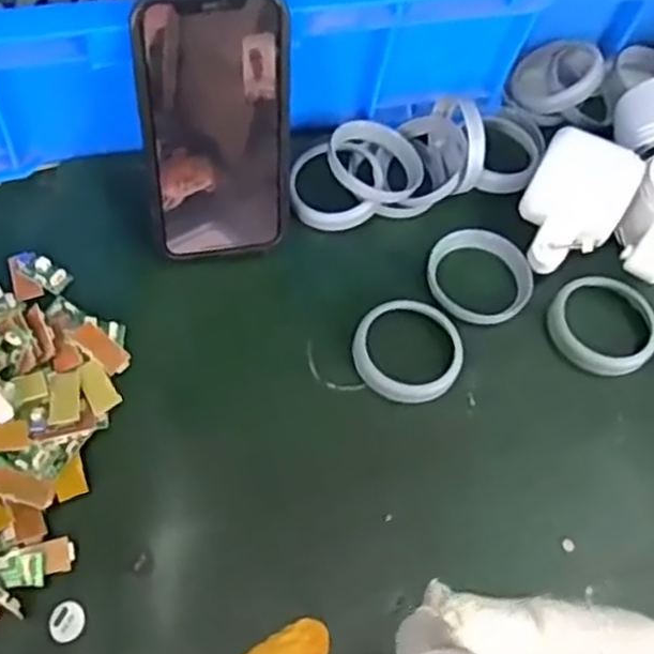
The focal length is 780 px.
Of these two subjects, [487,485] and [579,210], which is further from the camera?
[579,210]

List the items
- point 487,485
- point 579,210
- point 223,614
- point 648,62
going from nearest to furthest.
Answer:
point 223,614 → point 487,485 → point 579,210 → point 648,62

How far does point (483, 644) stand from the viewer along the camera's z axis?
0.253m

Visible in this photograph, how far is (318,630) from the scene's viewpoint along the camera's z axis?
0.263m

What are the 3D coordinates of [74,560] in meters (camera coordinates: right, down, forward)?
(-0.118, 0.109, 0.362)

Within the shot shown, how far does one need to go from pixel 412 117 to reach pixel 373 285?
0.121m

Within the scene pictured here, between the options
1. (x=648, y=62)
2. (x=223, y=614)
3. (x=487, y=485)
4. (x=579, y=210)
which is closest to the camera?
(x=223, y=614)

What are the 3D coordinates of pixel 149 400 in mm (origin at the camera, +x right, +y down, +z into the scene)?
(-92, 38, 402)

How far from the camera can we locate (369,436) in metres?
0.417

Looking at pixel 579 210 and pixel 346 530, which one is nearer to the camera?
pixel 346 530

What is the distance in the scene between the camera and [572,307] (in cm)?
46.5

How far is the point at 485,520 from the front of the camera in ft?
1.326

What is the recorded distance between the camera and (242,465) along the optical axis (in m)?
0.394

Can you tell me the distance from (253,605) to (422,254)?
0.733 feet

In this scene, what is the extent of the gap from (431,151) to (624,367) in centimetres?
17.4

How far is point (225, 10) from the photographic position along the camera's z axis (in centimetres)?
37.1

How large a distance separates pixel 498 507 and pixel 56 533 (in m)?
0.219

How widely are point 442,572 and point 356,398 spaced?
0.316ft

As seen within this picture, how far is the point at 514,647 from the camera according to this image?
255 mm

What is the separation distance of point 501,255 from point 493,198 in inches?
1.42

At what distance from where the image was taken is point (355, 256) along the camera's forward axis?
47.1 cm

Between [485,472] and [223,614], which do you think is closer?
[223,614]

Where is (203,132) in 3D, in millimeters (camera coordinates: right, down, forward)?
(-65, -102, 405)
